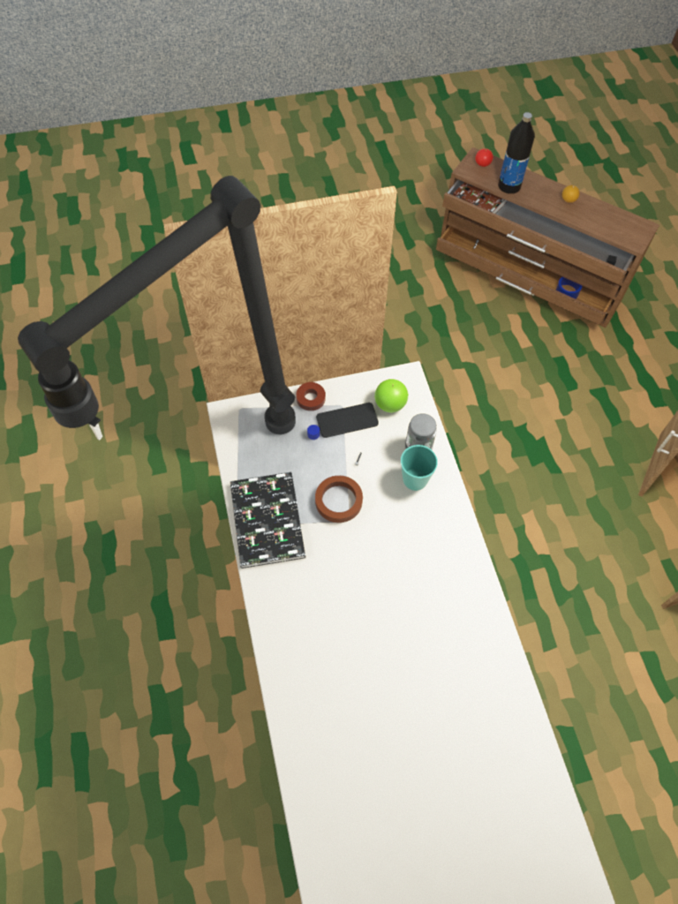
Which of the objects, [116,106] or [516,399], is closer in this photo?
[516,399]

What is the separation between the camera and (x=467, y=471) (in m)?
2.817

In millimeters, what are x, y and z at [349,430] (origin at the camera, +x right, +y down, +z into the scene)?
(24, -51, 1817)

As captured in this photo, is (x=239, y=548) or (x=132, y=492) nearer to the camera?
(x=239, y=548)

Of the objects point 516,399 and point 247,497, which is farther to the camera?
point 516,399

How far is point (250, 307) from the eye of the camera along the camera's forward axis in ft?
4.661

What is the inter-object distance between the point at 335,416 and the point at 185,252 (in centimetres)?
71.8

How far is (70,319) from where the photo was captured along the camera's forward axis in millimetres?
1165

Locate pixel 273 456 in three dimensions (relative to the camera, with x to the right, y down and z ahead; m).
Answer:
(-0.153, 0.011, 1.790)

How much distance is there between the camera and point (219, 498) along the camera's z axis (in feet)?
9.040

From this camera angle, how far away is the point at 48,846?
2211mm

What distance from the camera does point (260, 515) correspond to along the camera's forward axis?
1701 mm

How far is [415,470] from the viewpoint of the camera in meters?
1.772

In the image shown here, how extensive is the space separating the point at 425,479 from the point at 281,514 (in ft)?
1.072

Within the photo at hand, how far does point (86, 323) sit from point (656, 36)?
13.235 feet

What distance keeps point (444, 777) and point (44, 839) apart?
54.81 inches

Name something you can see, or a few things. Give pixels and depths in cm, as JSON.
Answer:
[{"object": "jar", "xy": [421, 431], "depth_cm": 169.8}]

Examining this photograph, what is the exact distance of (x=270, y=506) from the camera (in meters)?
1.711
